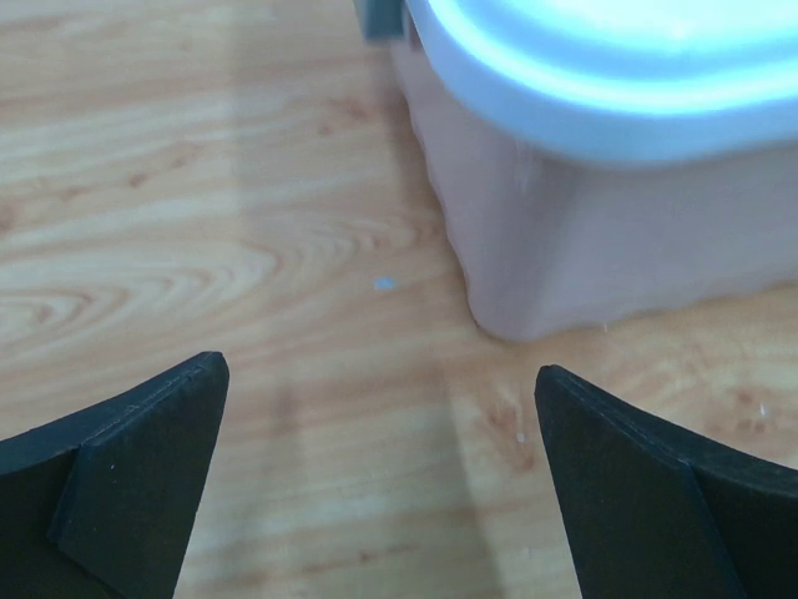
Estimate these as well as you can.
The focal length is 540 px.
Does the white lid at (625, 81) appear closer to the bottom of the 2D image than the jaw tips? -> no
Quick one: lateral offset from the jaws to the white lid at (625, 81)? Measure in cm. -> right: 3.6 centimeters
